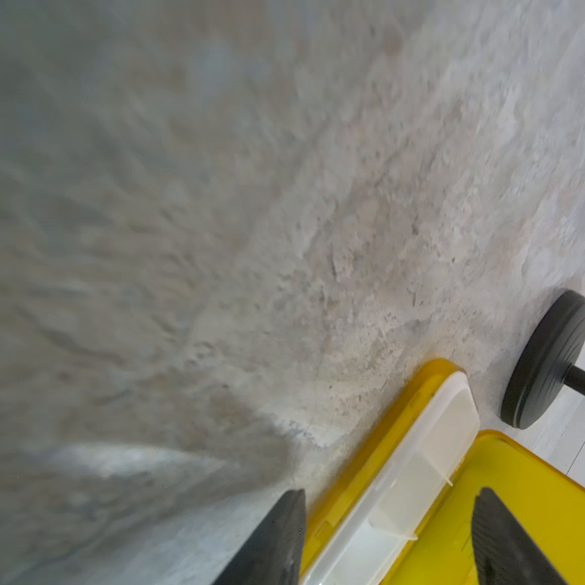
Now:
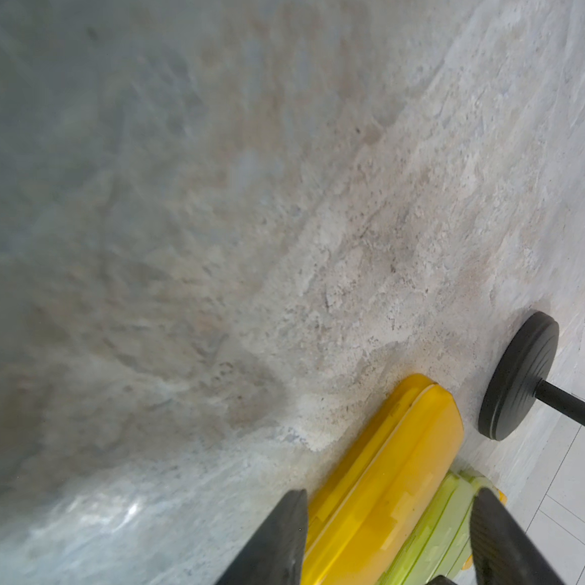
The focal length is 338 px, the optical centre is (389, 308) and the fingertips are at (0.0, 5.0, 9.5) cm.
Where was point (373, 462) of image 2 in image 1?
[391, 458]
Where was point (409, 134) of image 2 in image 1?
[438, 47]
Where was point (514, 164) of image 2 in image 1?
[559, 108]
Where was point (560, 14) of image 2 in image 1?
out of view
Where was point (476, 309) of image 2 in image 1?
[506, 285]
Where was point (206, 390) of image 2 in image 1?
[178, 377]
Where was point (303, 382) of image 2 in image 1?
[306, 367]
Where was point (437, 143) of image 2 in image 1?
[473, 66]
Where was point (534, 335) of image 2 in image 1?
[566, 316]
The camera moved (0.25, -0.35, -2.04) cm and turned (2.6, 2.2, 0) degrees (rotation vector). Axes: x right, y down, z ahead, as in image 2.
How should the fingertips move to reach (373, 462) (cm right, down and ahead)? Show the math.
In image 1: (391, 458)
Lens distortion: small, but non-square pixels can throw off triangulation
Estimated depth ≈ 13.7 cm
Right of the camera ≈ -0.6 cm
Down from the camera ≈ 5.8 cm
Offset = (right, down, depth) − fingertips = (-0.6, 5.8, 13.7) − (0.0, 5.0, 9.5) = (-0.6, 0.8, 4.2) cm
Between the fingers? no
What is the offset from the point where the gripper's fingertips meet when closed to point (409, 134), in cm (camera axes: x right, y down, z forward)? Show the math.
In image 1: (438, 47)
Lens distortion: small
Corrected for the turn = (438, 47) rotated by (-2.6, -2.2, 0) degrees = (423, 72)
Disparity in y = 72 − 134 = -62 px
Pixels from centre = 72 − 308 = -236 px
Depth = (focal length × move down − pixels from centre × move ahead) / disparity = (338 × (-0.35) − (-236) × (-2.04)) / (-62) = (-118.3 − 481.44) / (-62) = -599.74 / (-62) = 9.7 cm
Right of the camera ≈ 0.6 cm
Down from the camera ≈ -4.7 cm
Offset = (right, down, depth) − fingertips = (0.6, -4.7, 9.7) − (0.0, 5.0, 9.5) = (0.6, -9.7, 0.2) cm
Between the fingers? no
